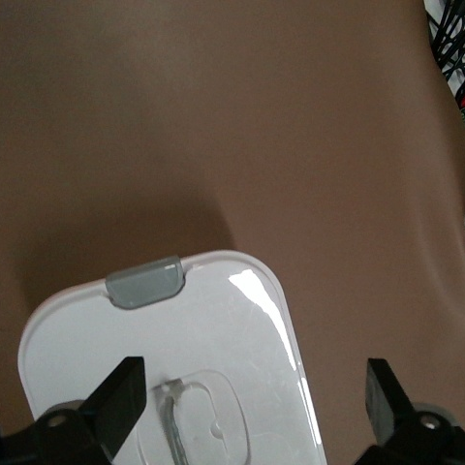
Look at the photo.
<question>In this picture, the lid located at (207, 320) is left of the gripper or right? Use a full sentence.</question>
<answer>With the gripper as reference, the lid located at (207, 320) sits to the left.</answer>
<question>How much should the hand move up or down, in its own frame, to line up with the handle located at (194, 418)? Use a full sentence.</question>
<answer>From the hand camera's perspective, the handle located at (194, 418) is offset from the gripper centerline by 12.7 cm down.</answer>
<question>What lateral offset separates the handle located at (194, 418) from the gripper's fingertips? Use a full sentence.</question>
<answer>The sideways correction needed to align the end effector with the handle located at (194, 418) is 7.1 cm to the left.</answer>
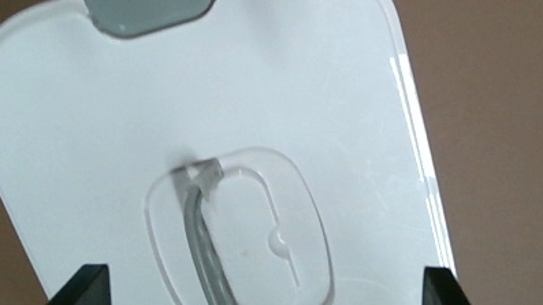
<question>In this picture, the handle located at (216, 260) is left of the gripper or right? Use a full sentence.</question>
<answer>With the gripper as reference, the handle located at (216, 260) sits to the left.</answer>
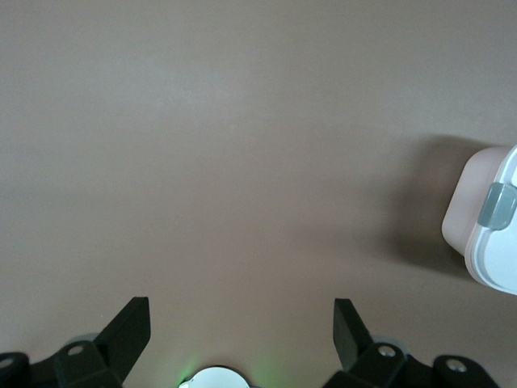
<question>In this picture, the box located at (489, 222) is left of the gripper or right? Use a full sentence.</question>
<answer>With the gripper as reference, the box located at (489, 222) sits to the right.</answer>
